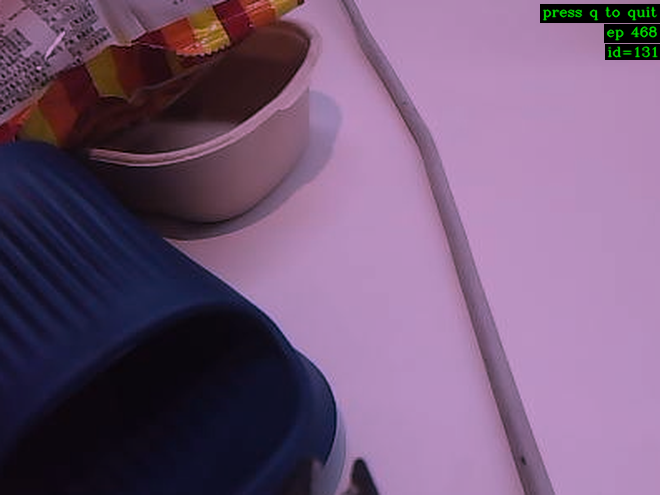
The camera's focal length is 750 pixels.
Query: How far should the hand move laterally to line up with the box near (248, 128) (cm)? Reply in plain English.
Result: Looks like 5.3 cm left.
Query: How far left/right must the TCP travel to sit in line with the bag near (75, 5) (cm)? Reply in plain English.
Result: 11.3 cm left, approximately.
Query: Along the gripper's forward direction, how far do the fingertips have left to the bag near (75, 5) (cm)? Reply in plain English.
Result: It's 20.5 cm.
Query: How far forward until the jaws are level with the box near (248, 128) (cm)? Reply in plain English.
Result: About 19.5 cm along the axis.
